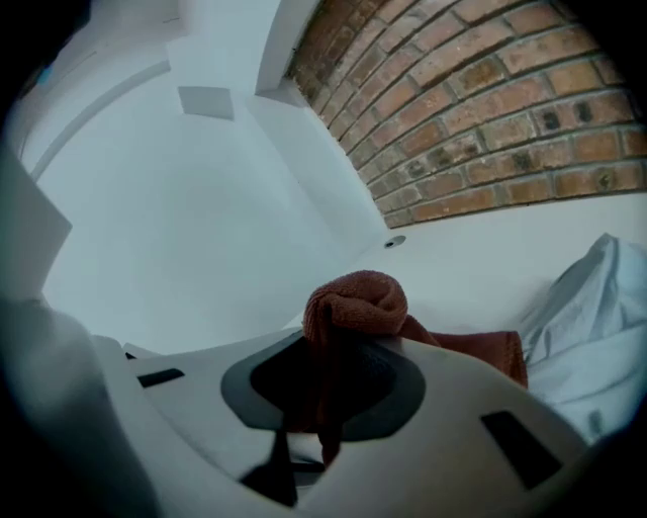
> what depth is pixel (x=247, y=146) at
384 mm
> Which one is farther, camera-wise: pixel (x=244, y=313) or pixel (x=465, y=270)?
Pixel (x=244, y=313)
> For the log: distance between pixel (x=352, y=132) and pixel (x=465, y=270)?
479 mm
